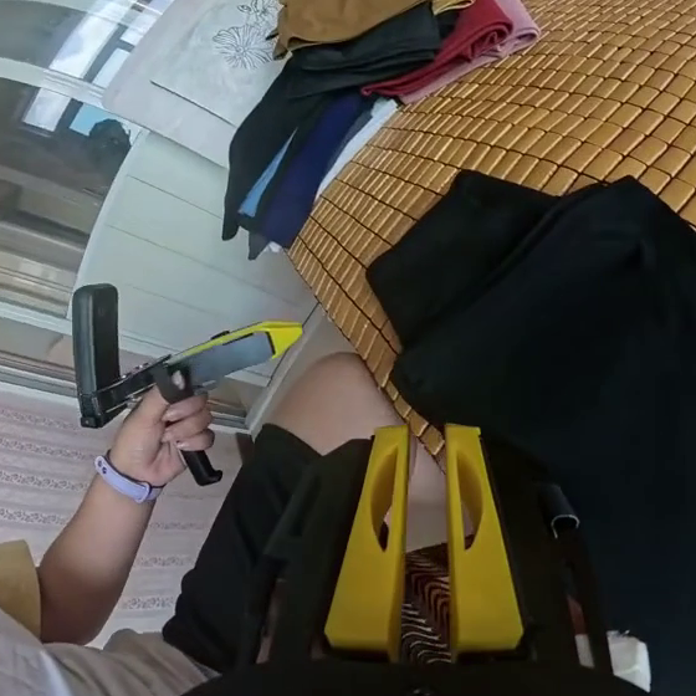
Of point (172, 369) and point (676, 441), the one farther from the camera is point (172, 369).
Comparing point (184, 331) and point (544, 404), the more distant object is point (184, 331).
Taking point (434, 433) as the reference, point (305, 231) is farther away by 375 millimeters.
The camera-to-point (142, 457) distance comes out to 277 millimeters.
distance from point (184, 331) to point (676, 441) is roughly 1564 millimeters
